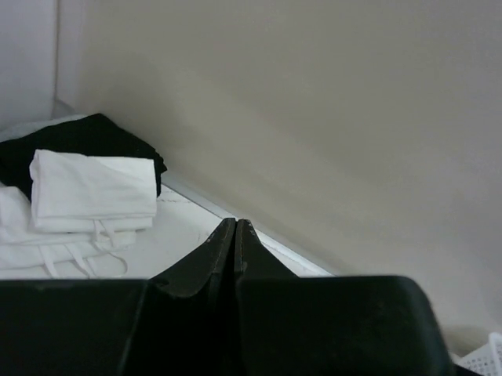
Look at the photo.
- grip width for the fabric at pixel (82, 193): 10.7 centimeters
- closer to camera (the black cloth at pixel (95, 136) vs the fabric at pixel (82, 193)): the fabric
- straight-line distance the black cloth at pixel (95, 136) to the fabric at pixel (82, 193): 12.9 centimeters
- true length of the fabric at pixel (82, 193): 16.8 centimeters
